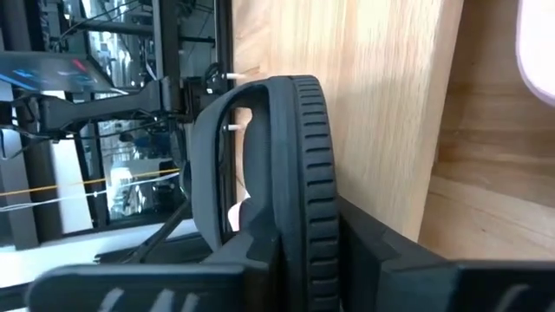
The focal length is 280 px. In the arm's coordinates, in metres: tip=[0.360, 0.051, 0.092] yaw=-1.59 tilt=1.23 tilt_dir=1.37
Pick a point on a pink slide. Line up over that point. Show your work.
Pink slide: at (538, 44)
Where the gripper would land: (435, 188)
Gap right in the image ≈ 0.027 m
Gap up in the image ≈ 0.059 m
Image right, in the arm's axes = (cos(yaw), sin(yaw)) = (cos(-1.59), sin(-1.59)) = (-0.019, -1.000)
Image up, in the arm's axes = (-sin(yaw), cos(yaw)) = (1.000, -0.019)
Move = gap right × image right + gap up × image up = 0.027 × (-0.019, -1.000) + 0.059 × (1.000, -0.019) = (0.058, -0.028) m
Goal = tip + move = (0.360, 0.051) + (0.058, -0.028) = (0.418, 0.023) m
Distance to move = √(0.058² + (-0.028)²) = 0.064 m
Lined up before the move (within 0.02 m)? 0.064 ≥ 0.02, so no
